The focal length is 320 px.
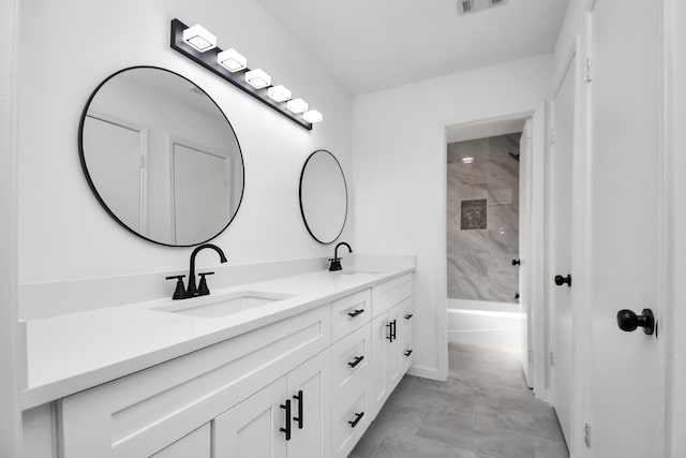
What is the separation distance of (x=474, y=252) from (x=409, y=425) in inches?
107

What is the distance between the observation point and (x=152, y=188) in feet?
4.15

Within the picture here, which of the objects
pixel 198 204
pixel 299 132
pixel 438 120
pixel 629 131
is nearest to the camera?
pixel 629 131

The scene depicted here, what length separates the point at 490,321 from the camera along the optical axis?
3.29 meters

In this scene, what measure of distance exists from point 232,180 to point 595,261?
5.45ft

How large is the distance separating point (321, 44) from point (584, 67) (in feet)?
5.07

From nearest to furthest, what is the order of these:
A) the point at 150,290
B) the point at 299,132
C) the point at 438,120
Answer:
the point at 150,290 < the point at 299,132 < the point at 438,120

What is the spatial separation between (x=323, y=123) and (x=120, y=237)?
1.69 meters

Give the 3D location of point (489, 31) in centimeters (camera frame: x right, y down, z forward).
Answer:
(94, -126, 206)

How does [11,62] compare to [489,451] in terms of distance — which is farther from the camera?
[489,451]

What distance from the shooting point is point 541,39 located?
6.95 feet

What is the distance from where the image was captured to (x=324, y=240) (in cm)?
242

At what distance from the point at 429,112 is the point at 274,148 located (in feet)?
4.63

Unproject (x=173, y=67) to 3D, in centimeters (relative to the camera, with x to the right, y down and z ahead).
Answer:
(-72, -69, 136)

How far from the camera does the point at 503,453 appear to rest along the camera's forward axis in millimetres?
1667

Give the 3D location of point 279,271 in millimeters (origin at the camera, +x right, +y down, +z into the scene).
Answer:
(-380, 255, 1910)

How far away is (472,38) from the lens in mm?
2123

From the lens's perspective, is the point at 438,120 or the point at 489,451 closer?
the point at 489,451

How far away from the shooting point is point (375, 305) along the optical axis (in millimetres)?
1831

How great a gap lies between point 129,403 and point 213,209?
1.01 meters

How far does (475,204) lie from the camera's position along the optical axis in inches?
163

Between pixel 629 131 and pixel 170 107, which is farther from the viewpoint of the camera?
pixel 170 107

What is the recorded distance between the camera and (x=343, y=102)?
110 inches
